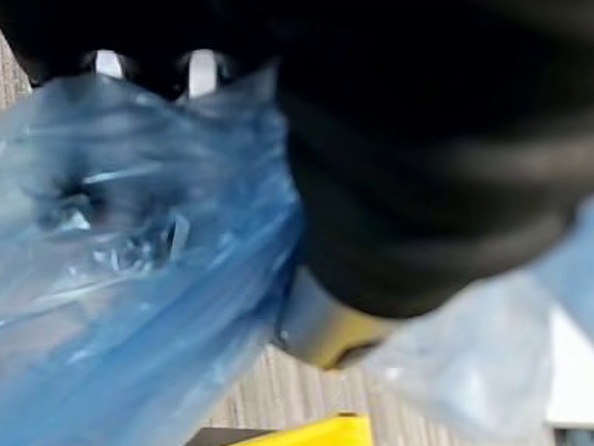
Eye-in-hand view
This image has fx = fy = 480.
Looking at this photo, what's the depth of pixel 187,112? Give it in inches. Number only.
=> 4.1
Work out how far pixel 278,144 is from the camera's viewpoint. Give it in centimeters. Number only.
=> 10.2
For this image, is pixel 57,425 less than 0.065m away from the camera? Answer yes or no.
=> no
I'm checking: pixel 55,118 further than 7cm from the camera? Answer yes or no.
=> yes
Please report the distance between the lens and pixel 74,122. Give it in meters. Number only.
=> 0.105
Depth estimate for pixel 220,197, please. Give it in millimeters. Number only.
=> 101
